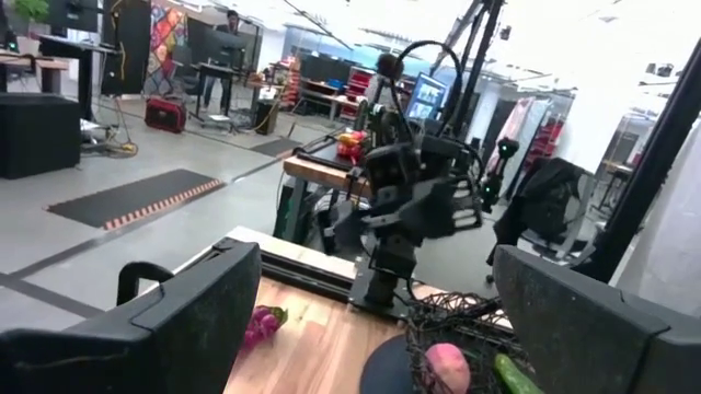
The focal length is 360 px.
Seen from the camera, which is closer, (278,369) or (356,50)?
(278,369)

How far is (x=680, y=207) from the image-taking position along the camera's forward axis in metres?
2.419

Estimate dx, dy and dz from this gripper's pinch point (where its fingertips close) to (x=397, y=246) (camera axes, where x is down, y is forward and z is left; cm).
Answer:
(7.0, 56.7, -7.4)

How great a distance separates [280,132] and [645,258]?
5.084 metres

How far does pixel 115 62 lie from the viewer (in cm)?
384.0

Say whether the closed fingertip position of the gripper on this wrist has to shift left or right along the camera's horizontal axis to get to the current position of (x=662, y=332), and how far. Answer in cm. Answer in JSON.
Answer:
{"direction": "right", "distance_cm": 4.1}

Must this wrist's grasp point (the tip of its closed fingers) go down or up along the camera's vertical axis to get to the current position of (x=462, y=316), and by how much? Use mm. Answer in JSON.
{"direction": "down", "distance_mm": 212}

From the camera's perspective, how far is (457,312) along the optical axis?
0.700 m

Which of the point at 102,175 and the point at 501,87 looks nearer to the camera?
the point at 102,175

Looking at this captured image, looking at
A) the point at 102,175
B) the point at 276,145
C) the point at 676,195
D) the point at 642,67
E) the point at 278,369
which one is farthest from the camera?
the point at 276,145

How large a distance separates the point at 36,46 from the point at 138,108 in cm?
243.9

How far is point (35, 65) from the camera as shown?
303.1 centimetres

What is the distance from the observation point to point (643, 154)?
1.888 feet

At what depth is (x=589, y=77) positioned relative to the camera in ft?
13.699

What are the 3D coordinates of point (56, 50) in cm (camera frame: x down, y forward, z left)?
(-140.2, 329.9, 278.8)

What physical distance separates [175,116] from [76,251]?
3337 millimetres

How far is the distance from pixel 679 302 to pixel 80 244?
3845 mm

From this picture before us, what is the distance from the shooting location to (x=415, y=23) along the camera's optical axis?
16.121ft

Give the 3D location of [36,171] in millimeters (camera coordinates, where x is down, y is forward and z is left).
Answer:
(-228, 2808, 2532)

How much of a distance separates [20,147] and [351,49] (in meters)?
4.052

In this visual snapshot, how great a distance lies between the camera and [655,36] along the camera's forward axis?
12.265 feet

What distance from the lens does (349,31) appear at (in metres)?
5.157

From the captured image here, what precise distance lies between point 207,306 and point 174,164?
13.859 ft

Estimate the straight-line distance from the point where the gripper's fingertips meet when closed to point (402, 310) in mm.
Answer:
655

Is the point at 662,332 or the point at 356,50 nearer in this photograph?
the point at 662,332

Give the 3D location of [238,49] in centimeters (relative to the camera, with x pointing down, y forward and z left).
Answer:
(-224.5, 527.4, 171.2)

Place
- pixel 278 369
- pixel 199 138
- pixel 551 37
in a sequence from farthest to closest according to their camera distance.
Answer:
pixel 199 138 → pixel 551 37 → pixel 278 369
